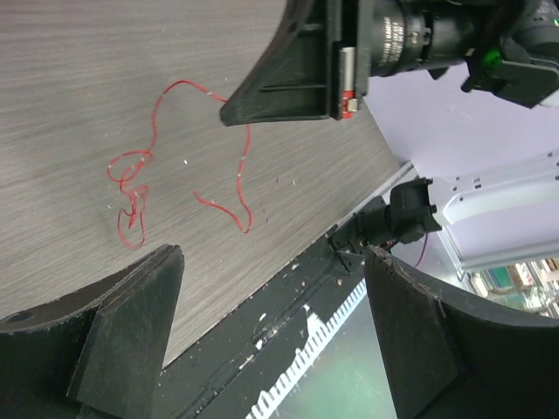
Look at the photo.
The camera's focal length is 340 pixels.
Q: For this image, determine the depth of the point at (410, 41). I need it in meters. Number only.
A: 0.242
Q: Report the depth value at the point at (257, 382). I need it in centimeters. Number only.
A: 40.6
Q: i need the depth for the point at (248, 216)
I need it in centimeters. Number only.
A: 47.6
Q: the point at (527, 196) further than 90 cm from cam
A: no
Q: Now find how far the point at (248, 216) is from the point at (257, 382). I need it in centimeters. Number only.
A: 21.0
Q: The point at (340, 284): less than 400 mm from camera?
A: no
